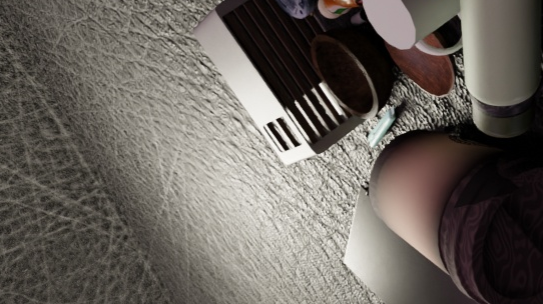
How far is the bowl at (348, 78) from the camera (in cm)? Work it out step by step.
Edges: (331, 29), (376, 113)
Actual size across the line of sight ≈ 11.8 cm
Apparent size = √((376 − 331)² + (113 − 29)²) = 95 px
Focal length ≈ 920 px
Depth = focal length × actual size ÷ apparent size = 920 × 11.8 ÷ 95 = 114.3 cm
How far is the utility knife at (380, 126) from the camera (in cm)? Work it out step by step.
Edges: (393, 106), (370, 147)
Actual size across the line of sight ≈ 6.3 cm
Apparent size = √((393 − 370)² + (147 − 106)²) = 47 px
Depth = focal length × actual size ÷ apparent size = 920 × 6.3 ÷ 47 = 123.3 cm
